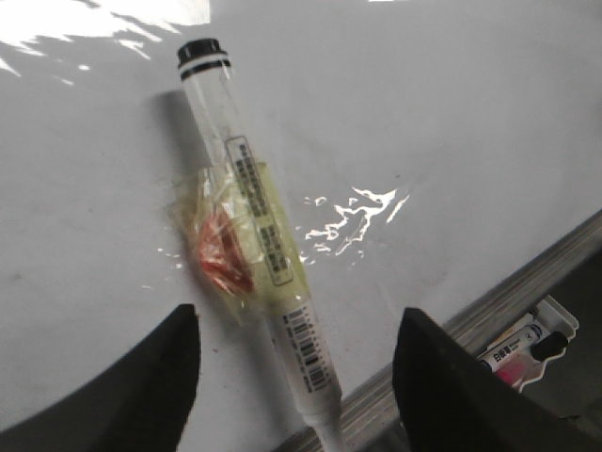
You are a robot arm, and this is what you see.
Q1. If the hand keeps moving straight where it points, how far until the fingertips are level with the marker at pixel (254, 226)?
A1. 0.019 metres

Q2. pointing at the marker at pixel (254, 226): required horizontal and vertical move
A2. 0.012 metres left and 0.023 metres up

